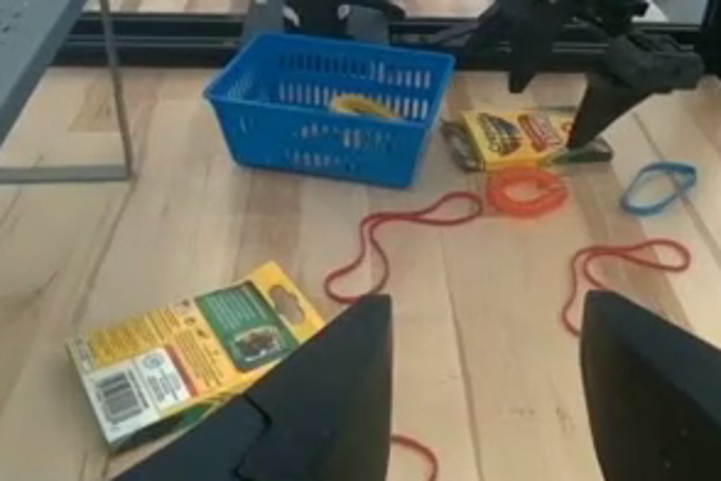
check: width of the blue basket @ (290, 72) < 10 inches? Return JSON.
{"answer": true}

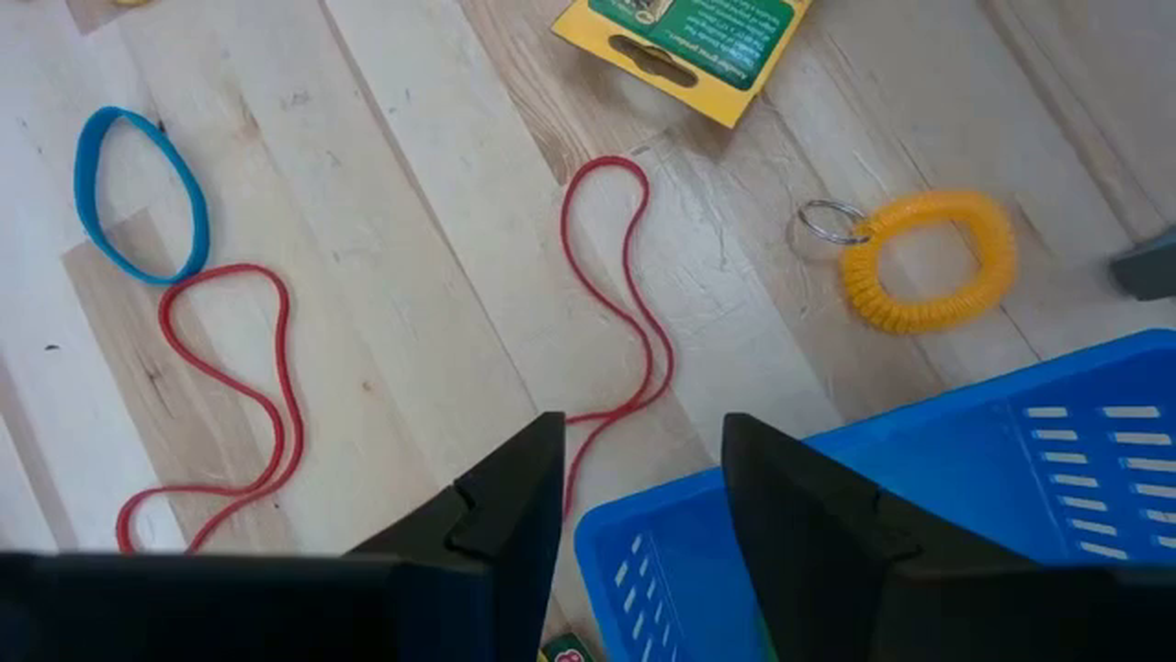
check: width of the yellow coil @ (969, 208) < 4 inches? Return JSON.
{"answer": true}

